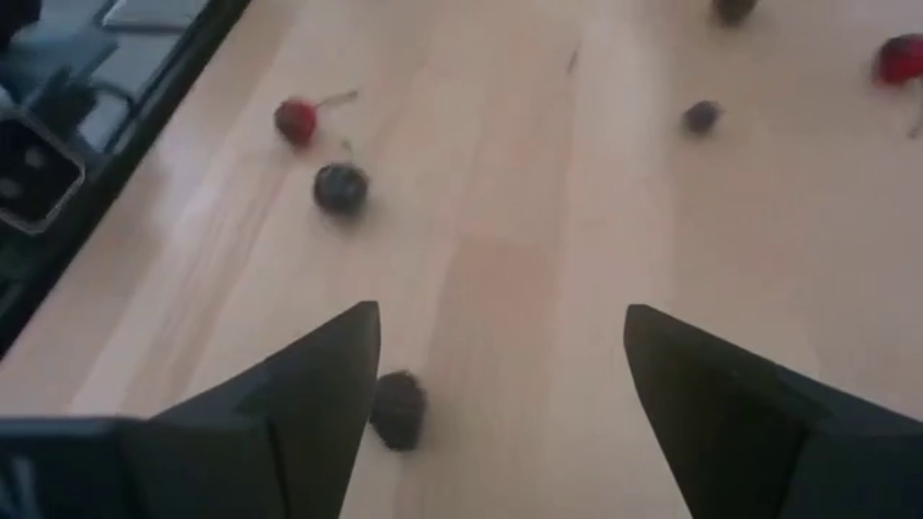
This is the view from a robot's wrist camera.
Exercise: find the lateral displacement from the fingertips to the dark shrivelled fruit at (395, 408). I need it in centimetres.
3.3 cm to the left

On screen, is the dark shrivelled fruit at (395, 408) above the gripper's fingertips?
no

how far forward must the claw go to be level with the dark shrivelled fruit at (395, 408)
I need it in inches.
1.5 in

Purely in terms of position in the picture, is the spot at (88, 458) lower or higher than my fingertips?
lower

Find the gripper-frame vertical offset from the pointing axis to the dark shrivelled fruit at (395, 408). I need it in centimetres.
5.0 cm down

